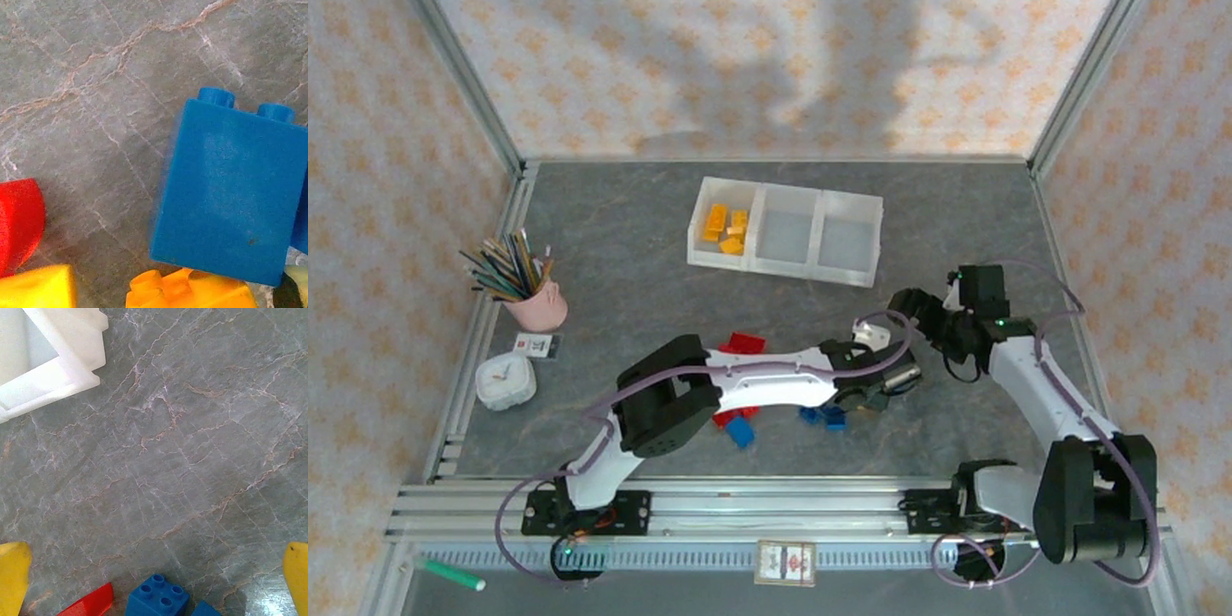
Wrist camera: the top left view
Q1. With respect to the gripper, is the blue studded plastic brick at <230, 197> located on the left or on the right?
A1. right

